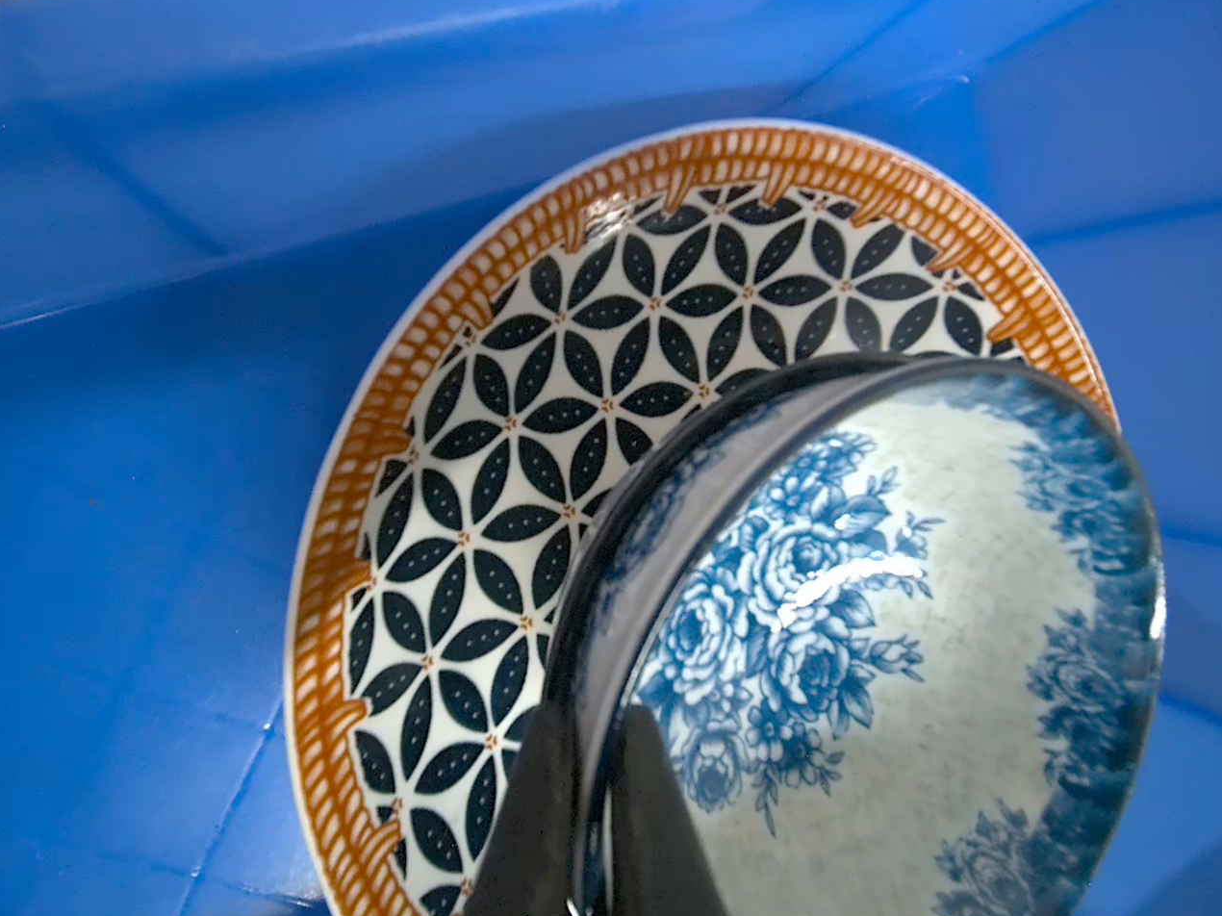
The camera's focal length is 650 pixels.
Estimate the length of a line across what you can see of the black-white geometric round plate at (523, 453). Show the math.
Actual span ≈ 17.1 cm
Edge pixels: (294, 724), (955, 185)
Apparent span = √((955 − 294)² + (724 − 185)²) = 853 px
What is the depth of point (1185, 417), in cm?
19.3
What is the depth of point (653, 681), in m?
0.12
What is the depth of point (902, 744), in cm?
13.9
